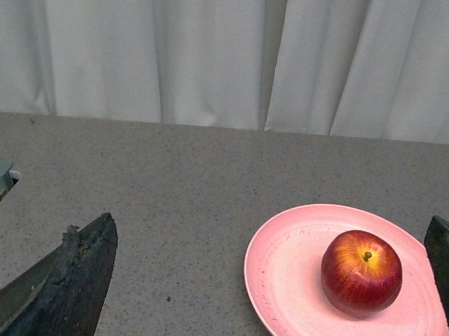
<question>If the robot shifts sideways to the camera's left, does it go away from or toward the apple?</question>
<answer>Away from</answer>
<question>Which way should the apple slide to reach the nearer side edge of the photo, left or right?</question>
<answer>Right</answer>
